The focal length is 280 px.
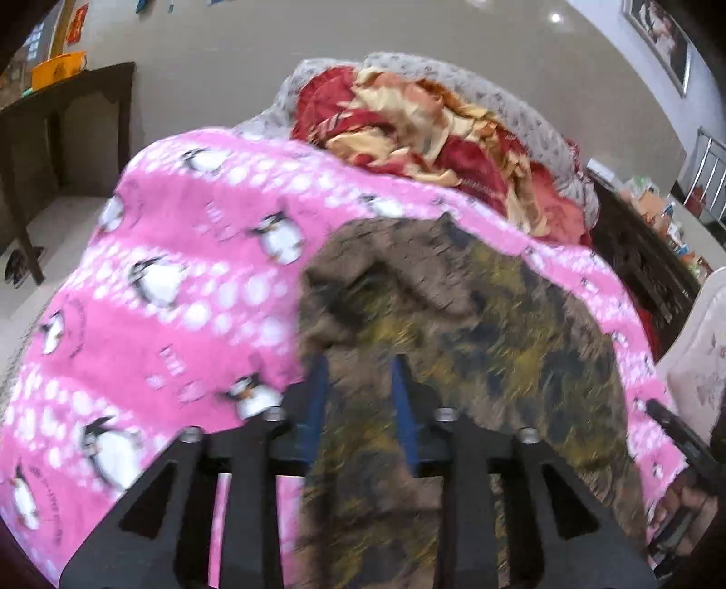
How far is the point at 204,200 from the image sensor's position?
0.699 ft

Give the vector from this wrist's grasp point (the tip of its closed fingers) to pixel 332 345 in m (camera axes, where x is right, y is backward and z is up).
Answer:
(-0.018, -0.061, 0.001)

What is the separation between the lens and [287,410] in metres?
0.080

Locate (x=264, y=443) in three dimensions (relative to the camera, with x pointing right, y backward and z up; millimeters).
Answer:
(-25, -64, -39)

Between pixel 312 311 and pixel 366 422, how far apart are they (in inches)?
3.18

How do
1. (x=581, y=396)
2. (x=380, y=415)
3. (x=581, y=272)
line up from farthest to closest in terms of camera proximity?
(x=581, y=272) → (x=581, y=396) → (x=380, y=415)

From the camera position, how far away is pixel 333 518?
128 millimetres

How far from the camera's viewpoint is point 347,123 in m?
0.469

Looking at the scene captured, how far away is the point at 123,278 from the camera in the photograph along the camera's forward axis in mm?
168

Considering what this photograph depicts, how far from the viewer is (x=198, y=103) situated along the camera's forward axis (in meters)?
0.907

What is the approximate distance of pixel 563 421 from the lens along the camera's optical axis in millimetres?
204

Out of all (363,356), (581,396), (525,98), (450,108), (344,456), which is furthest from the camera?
(525,98)

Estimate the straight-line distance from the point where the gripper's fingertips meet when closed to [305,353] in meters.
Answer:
0.060

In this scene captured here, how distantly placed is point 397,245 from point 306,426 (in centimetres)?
18.7

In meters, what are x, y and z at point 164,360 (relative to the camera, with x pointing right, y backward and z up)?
(-0.133, -0.154, -0.044)

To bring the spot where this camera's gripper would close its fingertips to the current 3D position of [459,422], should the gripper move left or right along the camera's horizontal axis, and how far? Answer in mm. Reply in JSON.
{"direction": "right", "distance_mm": 30}

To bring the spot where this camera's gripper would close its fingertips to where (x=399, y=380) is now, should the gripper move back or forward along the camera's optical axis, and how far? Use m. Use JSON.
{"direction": "back", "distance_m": 0.032}

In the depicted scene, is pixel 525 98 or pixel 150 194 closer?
pixel 150 194

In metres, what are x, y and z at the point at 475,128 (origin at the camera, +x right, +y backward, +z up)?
(0.340, -0.660, 0.493)

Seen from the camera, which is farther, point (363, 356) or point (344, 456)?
point (363, 356)

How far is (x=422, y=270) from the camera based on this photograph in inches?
9.65

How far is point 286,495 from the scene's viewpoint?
135 mm

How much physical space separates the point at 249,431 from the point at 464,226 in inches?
13.26

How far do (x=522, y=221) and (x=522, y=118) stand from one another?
1.344 feet

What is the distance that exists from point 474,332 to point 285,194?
213 millimetres

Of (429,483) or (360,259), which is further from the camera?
(360,259)

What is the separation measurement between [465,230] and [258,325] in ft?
0.790
